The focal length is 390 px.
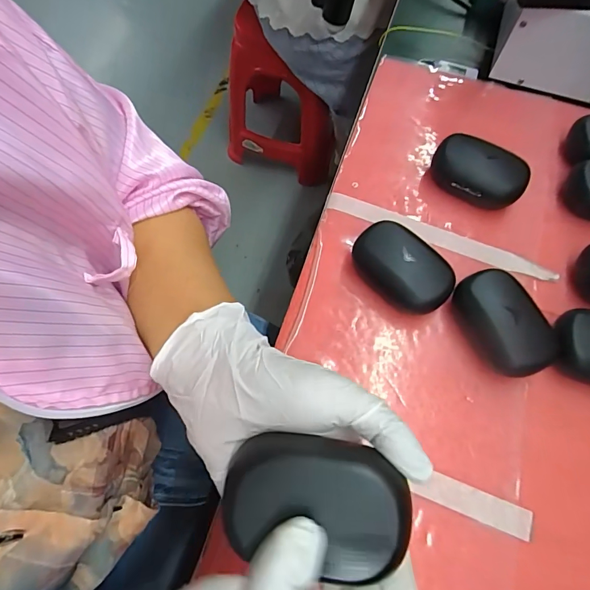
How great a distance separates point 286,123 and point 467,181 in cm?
137.4

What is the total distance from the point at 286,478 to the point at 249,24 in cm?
107.3

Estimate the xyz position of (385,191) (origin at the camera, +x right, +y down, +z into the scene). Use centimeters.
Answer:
(8.9, -10.1, 38.3)

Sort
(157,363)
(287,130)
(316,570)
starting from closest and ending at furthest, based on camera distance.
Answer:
(316,570), (157,363), (287,130)

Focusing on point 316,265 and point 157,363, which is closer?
point 157,363

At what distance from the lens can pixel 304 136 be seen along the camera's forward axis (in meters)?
1.180

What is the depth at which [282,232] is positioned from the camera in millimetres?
1372

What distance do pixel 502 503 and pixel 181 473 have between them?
24.8cm

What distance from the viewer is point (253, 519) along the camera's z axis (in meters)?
0.172

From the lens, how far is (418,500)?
275 millimetres

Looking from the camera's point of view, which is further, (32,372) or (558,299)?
(558,299)

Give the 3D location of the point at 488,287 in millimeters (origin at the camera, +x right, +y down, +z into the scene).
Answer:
(151, -6, 306)

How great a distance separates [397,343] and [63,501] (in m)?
0.244

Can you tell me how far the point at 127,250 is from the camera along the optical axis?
21.8cm

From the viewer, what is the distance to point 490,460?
288 mm

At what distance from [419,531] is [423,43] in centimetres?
53.1

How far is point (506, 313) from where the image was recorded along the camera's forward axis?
0.296 m

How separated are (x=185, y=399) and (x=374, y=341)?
17.0 centimetres

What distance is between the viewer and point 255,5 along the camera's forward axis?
35.12 inches

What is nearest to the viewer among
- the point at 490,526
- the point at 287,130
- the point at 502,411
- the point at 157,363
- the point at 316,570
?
the point at 316,570

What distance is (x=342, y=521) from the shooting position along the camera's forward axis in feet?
0.549

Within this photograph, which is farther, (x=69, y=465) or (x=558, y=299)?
(x=558, y=299)

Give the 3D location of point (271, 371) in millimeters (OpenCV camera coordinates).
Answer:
(-11, 37, 190)
